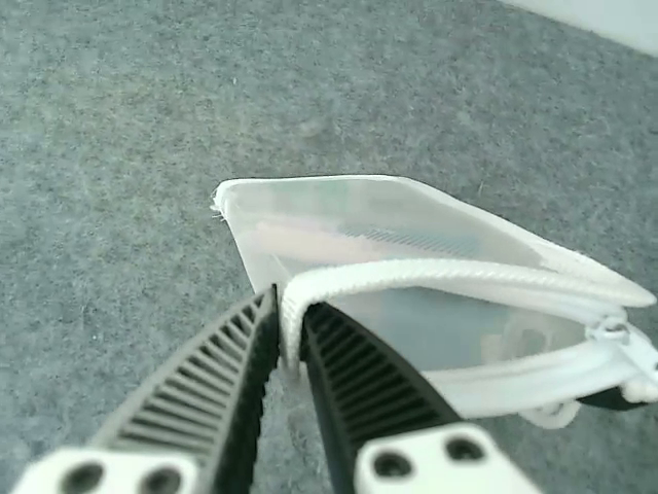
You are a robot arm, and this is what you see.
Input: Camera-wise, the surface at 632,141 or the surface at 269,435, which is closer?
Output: the surface at 269,435
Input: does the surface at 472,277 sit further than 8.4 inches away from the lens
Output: no
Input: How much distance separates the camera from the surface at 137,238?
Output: 11.3 inches
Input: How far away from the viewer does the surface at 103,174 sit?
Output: 11.6 inches
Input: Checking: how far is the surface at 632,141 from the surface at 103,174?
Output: 14.8 inches
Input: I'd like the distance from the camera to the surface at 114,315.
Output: 10.8 inches
